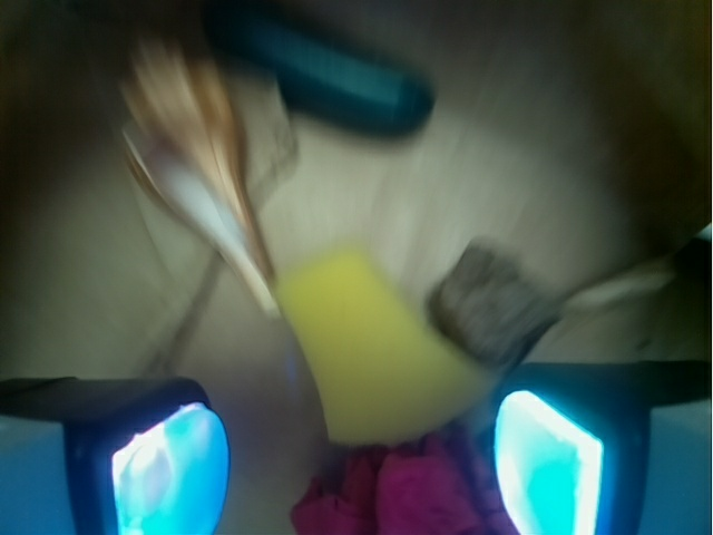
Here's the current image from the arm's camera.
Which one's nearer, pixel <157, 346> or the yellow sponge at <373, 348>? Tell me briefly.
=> Looks like the yellow sponge at <373, 348>.
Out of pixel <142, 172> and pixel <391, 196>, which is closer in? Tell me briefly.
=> It looks like pixel <142, 172> is nearer.
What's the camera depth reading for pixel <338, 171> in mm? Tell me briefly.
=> Its depth is about 120 mm.
